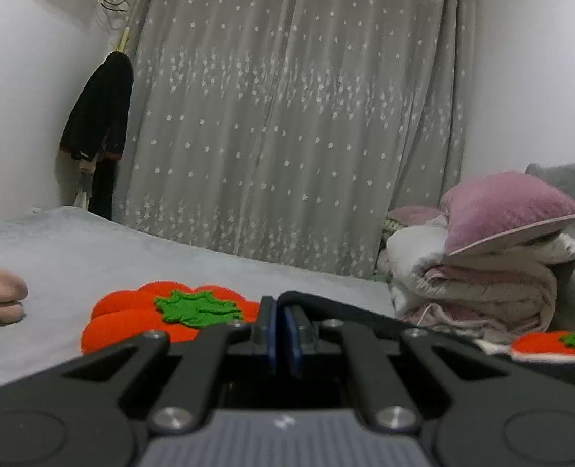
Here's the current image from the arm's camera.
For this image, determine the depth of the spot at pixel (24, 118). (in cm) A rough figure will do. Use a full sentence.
The spot at pixel (24, 118) has a depth from the camera of 183 cm.

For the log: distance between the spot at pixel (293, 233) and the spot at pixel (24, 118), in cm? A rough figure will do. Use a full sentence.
The vector from the spot at pixel (293, 233) to the spot at pixel (24, 118) has a length of 192 cm.

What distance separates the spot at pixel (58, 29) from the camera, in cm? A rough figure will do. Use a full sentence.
The spot at pixel (58, 29) has a depth from the camera of 186 cm.

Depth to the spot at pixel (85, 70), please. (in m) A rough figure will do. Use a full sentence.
In camera coordinates, the spot at pixel (85, 70) has a depth of 2.31 m.

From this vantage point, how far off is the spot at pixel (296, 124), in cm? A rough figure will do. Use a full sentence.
The spot at pixel (296, 124) has a depth from the camera of 247 cm.

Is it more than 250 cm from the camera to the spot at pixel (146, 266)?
No.

